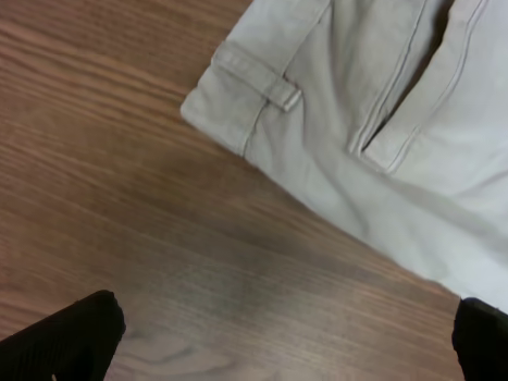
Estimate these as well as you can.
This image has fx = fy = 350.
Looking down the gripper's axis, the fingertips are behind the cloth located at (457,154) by 5.3 inches.
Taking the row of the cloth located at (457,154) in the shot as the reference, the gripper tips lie below it.
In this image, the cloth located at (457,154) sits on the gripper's right.
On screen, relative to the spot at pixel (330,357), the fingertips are higher.
